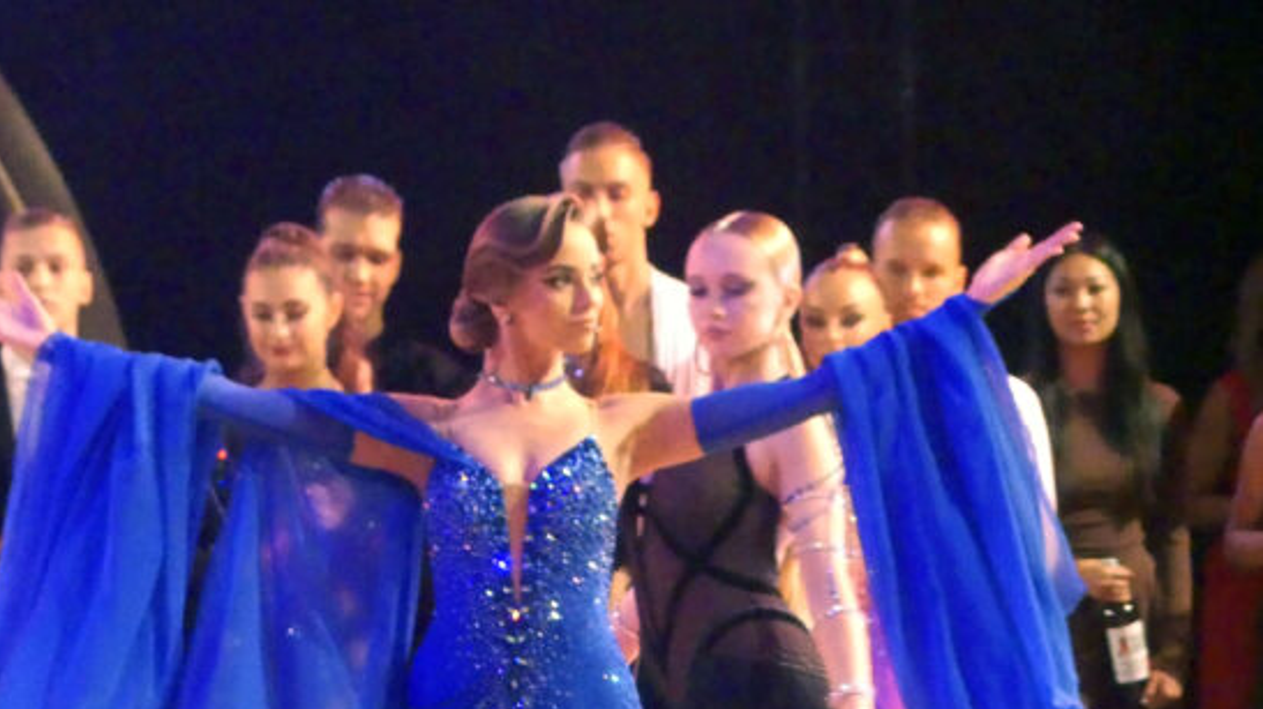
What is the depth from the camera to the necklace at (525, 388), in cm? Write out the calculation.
Edge pixels: (481, 381), (570, 382)
Real size across the line of sight: about 13.1 cm
Size in the image = sqrt((570 - 481)^2 + (382 - 381)^2) = 89 px
Focal length: about 13660 px
Depth = focal length * real size / size in the image = 13660 * 13.1 / 89 = 2010.6 cm
